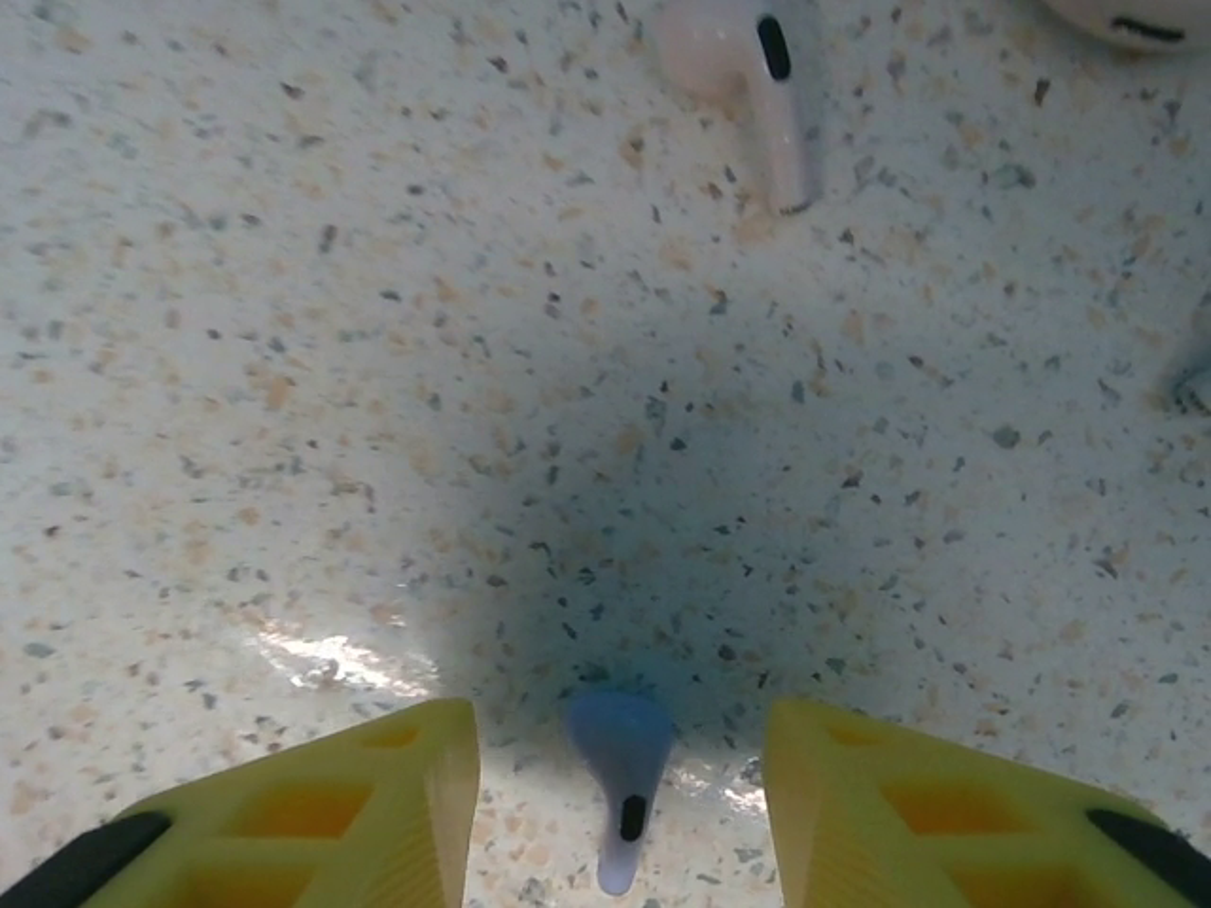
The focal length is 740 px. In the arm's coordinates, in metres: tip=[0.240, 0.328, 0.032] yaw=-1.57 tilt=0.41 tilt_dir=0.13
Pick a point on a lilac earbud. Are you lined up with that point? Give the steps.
Lilac earbud: pixel (623, 761)
Going straight down, the gripper lands at: (625, 682)
Offset right in the image ~ 0.000 m
Offset up in the image ~ -0.010 m
Image right, in the arm's axes = (cos(yaw), sin(yaw)) = (cos(-1.57), sin(-1.57)) = (0.001, -1.000)
Image up, in the arm's axes = (-sin(yaw), cos(yaw)) = (1.000, 0.001)
Move = offset right * image right + offset up * image up = 0.000 * (0.001, -1.000) + (-0.010) * (1.000, 0.001) = (-0.010, 0.000) m
New position = tip + move = (0.240, 0.328) + (-0.010, 0.000) = (0.230, 0.328) m
Length of the move = sqrt((-0.010)**2 + 0.000**2) = 0.010 m
Lined up (within 0.02 m)? 0.010 < 0.02, so yes
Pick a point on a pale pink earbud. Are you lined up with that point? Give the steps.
Pale pink earbud: pixel (757, 86)
Going straight down, the gripper lands at: (625, 682)
Offset right in the image ~ 0.018 m
Offset up in the image ~ 0.082 m
Image right, in the arm's axes = (cos(yaw), sin(yaw)) = (cos(-1.57), sin(-1.57)) = (0.001, -1.000)
Image up, in the arm's axes = (-sin(yaw), cos(yaw)) = (1.000, 0.001)
Move = offset right * image right + offset up * image up = 0.018 * (0.001, -1.000) + 0.082 * (1.000, 0.001) = (0.082, -0.018) m
New position = tip + move = (0.240, 0.328) + (0.082, -0.018) = (0.322, 0.310) m
Length of the move = sqrt(0.082**2 + (-0.018)**2) = 0.084 m
Lined up (within 0.02 m)? 0.084 >= 0.02, so no
